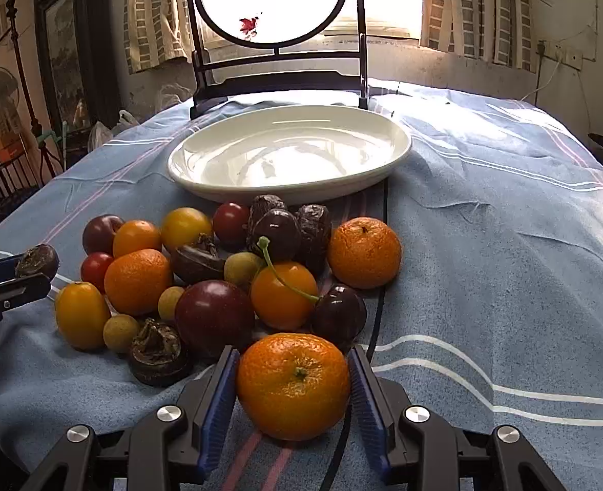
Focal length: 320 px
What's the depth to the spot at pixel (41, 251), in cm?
17.6 cm.

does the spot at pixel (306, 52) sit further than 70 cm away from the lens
no

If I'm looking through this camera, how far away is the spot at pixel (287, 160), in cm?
Roughly 33.4 cm from the viewpoint.

